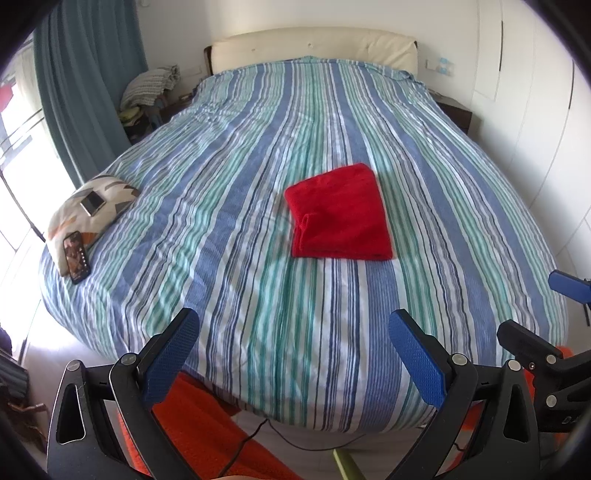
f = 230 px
Okay, the red garment located at (340, 214) versus the patterned cushion located at (114, 208): which one's closer to the camera?
Answer: the red garment
Tell me how far into the scene the striped bed located at (259, 148) sits, measured from the camera. [cm]
Answer: 71.0 centimeters
Give me the range from the camera to point (258, 371). [cm]
Answer: 30.2 centimeters
Judge whether point (188, 239) lies more than 30 centimeters away from the camera. Write 1 for yes and 0 for no.
Answer: 1
